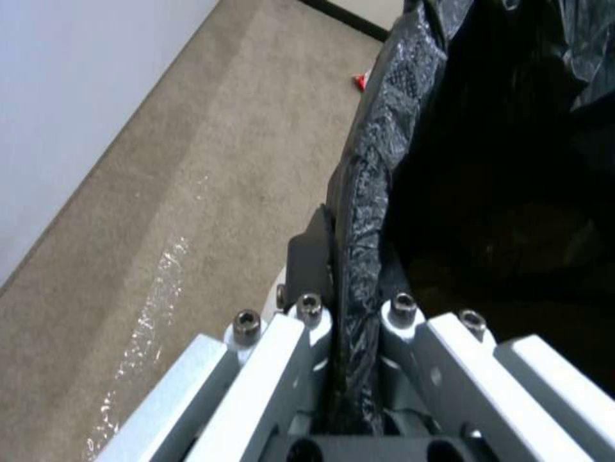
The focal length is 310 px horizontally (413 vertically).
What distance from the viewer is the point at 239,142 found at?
83.6 cm

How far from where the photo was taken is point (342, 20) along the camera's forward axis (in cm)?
158.0

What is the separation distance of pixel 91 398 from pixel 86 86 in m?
0.40

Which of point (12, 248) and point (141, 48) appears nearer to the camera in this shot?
point (12, 248)

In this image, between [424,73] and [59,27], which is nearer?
[424,73]

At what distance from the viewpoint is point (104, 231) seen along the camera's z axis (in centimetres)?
57.5

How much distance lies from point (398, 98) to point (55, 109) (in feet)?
1.92

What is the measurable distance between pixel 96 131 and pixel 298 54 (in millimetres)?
818

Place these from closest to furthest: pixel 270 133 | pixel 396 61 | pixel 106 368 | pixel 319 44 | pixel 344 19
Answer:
pixel 396 61
pixel 106 368
pixel 270 133
pixel 319 44
pixel 344 19

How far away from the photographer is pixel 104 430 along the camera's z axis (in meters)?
0.42

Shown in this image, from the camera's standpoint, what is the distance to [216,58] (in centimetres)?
102.2

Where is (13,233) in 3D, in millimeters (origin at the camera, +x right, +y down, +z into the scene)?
(-434, 5, 458)

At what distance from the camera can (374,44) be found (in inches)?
60.99

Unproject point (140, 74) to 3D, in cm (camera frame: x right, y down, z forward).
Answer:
(-39.2, -27.3, 73.1)

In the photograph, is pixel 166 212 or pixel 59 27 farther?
pixel 166 212

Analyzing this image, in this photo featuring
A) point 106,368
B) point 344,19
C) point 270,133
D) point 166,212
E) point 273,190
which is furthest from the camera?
point 344,19

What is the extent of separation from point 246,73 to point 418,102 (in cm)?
102.1

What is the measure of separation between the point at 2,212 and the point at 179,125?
0.42 meters

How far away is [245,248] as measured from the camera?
0.66 meters

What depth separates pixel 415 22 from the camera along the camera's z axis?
0.10 metres

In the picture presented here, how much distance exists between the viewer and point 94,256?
1.787 ft

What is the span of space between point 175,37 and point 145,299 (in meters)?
0.62

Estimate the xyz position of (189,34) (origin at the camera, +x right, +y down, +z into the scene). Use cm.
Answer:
(-37.2, -46.3, 98.7)
